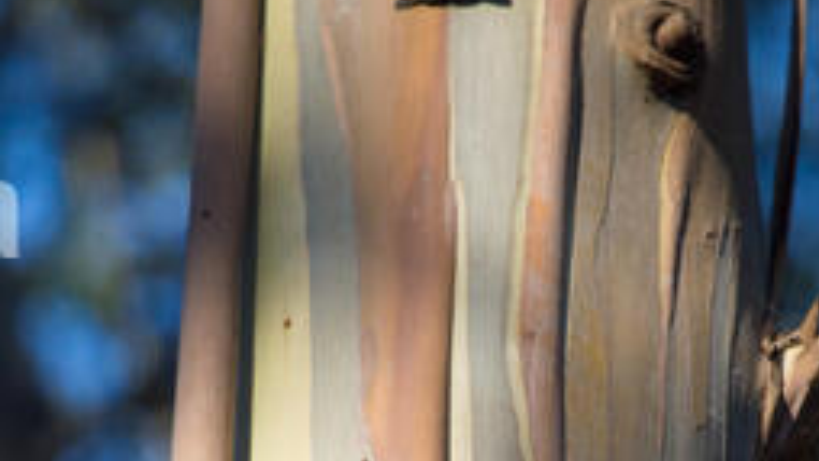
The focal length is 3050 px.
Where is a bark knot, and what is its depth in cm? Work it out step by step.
Position in the image: (662, 43)
Edges: (630, 4), (698, 85)
Span in the image = √((698 - 630)² + (85 - 4)²) = 106 px
Actual span ≈ 8.0 cm
Distance = focal length · actual span / span in the image = 3050 · 8.0 / 106 = 230.2 cm
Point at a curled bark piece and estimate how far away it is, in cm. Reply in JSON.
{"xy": [801, 414], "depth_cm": 247.2}
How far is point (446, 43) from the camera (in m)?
2.281
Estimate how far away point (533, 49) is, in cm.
228.1
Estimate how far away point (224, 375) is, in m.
2.267
